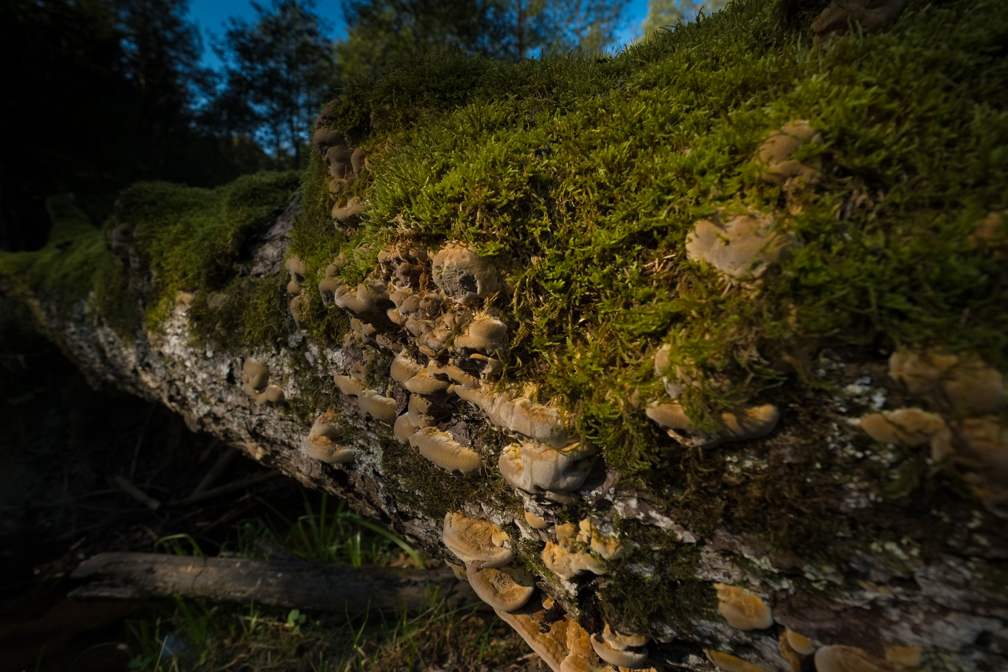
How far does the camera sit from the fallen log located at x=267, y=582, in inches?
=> 37.4 inches
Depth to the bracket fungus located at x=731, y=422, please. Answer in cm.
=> 34.7 centimeters
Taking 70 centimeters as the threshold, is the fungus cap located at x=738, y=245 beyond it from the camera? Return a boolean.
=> False
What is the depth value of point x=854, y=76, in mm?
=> 332 millimeters
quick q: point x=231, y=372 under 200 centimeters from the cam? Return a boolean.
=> True
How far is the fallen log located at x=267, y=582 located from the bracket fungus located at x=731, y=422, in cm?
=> 92.8 centimeters
